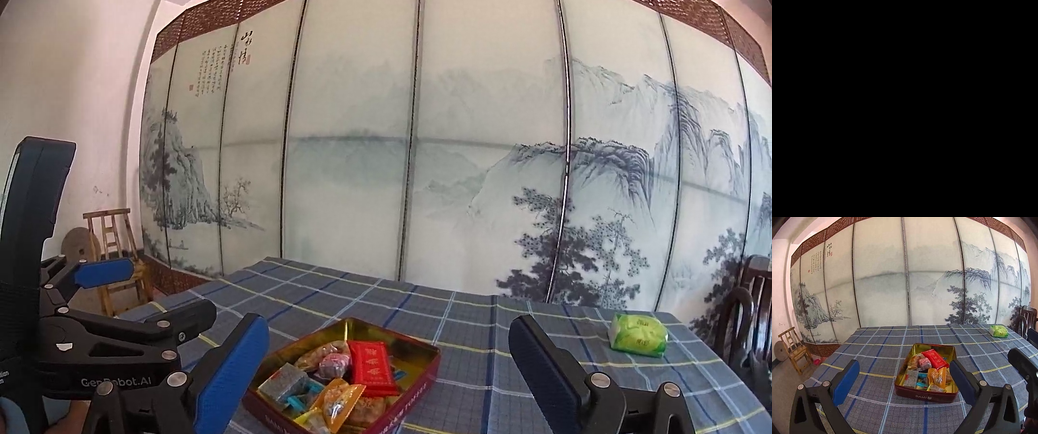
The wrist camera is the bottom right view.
**What's the distance from my viewpoint to the cloth @ x=874, y=367?**
387 mm

**What is the true 3D distance from pixel x=985, y=280 to the cloth @ x=874, y=367?**
1144 mm

**i need the depth for pixel x=902, y=281**
843 mm

**Find the depth of pixel x=985, y=280.**
748 mm

**Pixel x=951, y=407 and pixel x=919, y=325: which of them is farther from the lens?**
pixel x=919, y=325

**Quick one: depth of pixel x=831, y=369?**
360 mm

**Where along the depth axis is pixel x=987, y=278, counting from the camera?**
735 mm

